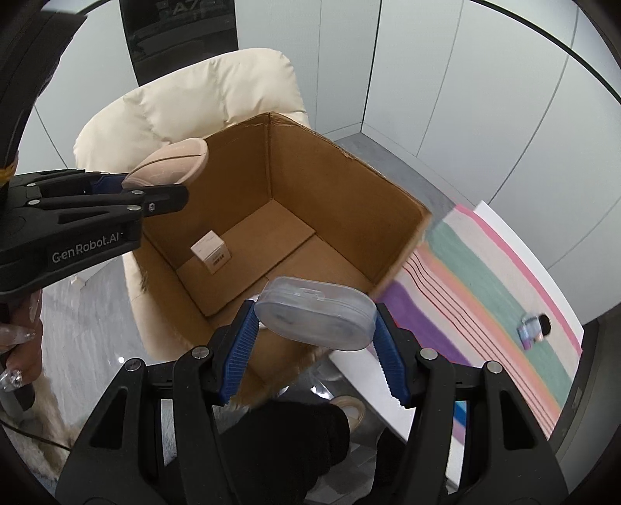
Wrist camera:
Query: What's the 3D distance the striped cloth at (x=505, y=288) to the point at (x=191, y=238)? I need it in inches. Digits only.
Result: 25.2
Query: I'm trying to tell which is farther from the camera, the point at (x=272, y=117) or the point at (x=187, y=251).
Result: point at (x=187, y=251)
Query: distance camera the point at (x=136, y=162)
I need it in inches. Digits only.
Result: 13.6
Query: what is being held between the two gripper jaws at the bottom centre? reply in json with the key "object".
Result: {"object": "clear plastic case"}
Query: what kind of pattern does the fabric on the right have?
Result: multicoloured stripes
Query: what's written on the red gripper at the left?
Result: the gripper is black, not red; it says genrobot.ai
